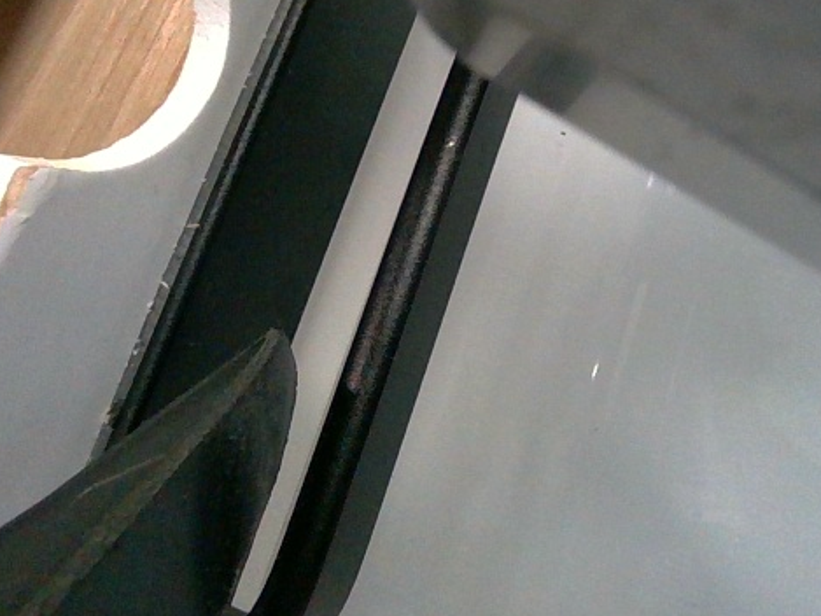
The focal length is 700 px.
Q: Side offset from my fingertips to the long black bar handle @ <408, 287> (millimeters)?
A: Left: 22 mm.
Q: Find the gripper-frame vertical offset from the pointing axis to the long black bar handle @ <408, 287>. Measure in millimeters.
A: Up: 12 mm.
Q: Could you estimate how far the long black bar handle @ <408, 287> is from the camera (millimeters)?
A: 97 mm.
